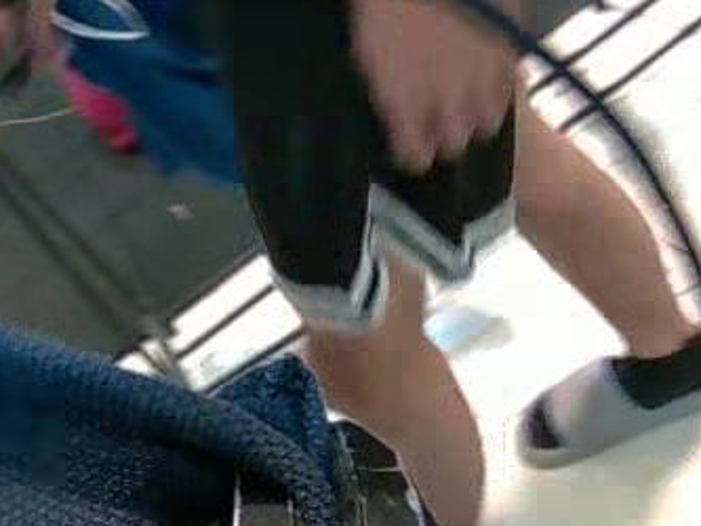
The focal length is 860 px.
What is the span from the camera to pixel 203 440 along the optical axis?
86 mm

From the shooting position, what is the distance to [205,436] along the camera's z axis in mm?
86

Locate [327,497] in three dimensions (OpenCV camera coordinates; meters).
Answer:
(-0.002, 0.023, 0.080)

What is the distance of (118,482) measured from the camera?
89 millimetres

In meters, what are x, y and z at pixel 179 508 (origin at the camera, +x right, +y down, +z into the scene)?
(-0.018, 0.026, 0.088)

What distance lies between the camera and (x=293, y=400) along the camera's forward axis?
0.093 metres

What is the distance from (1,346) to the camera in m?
0.092

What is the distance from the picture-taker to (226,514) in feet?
0.259

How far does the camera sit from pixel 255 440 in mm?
83

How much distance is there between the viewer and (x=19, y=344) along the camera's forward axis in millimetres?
93

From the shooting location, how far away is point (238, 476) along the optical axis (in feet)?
0.269
